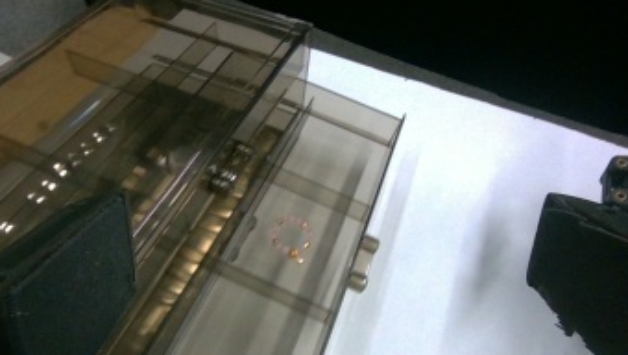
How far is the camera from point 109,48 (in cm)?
27.0

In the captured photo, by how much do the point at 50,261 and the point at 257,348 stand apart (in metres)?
0.19

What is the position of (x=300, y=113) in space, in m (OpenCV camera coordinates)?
(-0.011, -0.047, 0.301)

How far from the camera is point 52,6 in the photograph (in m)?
1.45

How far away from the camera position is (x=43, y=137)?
24.2 cm

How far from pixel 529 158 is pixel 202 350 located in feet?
1.01

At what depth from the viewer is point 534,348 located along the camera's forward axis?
253 millimetres

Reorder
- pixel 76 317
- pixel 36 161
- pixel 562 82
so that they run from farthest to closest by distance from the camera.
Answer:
1. pixel 562 82
2. pixel 36 161
3. pixel 76 317

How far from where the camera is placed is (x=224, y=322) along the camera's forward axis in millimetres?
236

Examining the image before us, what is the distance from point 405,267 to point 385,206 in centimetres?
5.1

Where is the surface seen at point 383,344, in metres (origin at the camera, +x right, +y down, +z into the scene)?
(0.042, 0.102, 0.242)

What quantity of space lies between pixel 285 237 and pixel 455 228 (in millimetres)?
127

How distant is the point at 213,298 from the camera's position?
24.4cm

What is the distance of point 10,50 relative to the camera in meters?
1.28

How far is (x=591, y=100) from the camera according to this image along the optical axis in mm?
1268

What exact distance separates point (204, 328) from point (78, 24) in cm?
20.3

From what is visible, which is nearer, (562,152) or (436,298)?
(436,298)

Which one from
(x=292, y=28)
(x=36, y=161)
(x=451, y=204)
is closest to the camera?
(x=36, y=161)

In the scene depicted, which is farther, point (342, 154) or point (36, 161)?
point (342, 154)

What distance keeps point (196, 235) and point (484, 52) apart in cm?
129.8

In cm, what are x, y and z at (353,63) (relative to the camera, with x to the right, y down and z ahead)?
(3.9, -11.4, 41.0)

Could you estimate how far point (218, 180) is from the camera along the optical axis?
0.641ft

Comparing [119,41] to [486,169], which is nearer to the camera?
[119,41]
